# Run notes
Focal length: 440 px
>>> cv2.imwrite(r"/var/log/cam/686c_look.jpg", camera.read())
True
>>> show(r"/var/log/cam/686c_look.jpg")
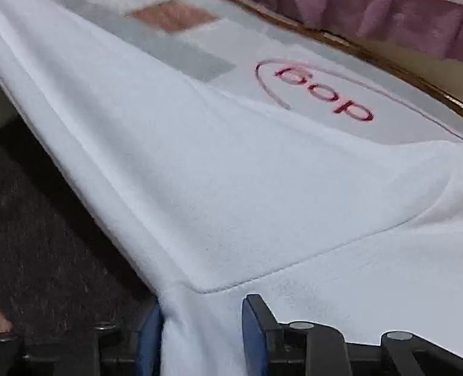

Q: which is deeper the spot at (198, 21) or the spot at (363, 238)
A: The spot at (198, 21).
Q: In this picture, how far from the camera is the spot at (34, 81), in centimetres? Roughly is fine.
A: About 19 cm.
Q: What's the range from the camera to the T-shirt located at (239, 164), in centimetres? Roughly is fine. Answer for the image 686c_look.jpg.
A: About 19 cm.
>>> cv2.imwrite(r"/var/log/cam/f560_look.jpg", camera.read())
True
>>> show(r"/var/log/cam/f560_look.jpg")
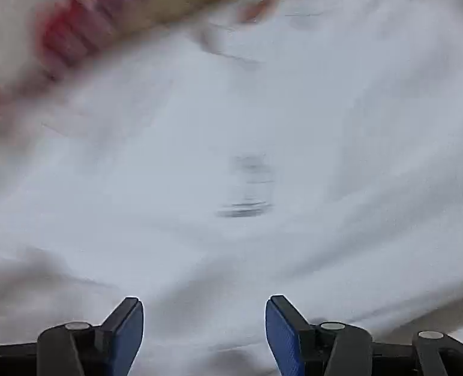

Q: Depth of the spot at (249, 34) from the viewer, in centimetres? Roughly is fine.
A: About 39 cm.
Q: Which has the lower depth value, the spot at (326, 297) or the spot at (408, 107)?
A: The spot at (326, 297).
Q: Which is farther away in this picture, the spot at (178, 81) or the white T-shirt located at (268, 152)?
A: The spot at (178, 81).
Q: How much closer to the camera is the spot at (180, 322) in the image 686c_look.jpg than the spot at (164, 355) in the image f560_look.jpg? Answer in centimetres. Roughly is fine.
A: 10 cm.
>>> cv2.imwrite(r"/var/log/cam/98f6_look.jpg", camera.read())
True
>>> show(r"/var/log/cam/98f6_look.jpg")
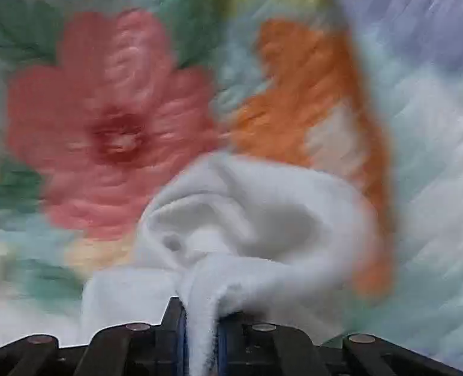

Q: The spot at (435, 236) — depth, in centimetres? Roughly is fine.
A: About 19 cm.
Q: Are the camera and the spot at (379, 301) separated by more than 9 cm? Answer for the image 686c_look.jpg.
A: Yes.
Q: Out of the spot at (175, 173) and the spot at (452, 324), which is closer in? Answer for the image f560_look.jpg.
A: The spot at (452, 324).
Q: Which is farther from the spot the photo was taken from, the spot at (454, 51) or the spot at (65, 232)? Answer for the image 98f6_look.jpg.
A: The spot at (65, 232).
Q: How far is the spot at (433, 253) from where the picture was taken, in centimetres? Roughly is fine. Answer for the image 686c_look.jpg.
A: About 18 cm.
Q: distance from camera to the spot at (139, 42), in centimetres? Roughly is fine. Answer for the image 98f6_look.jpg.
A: About 26 cm.
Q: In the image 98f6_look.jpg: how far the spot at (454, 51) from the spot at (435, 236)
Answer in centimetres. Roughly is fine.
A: About 9 cm.
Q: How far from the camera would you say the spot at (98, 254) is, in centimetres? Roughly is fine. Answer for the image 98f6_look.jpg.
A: About 24 cm.
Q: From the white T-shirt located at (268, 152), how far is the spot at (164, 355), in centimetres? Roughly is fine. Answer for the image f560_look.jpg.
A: About 14 cm.
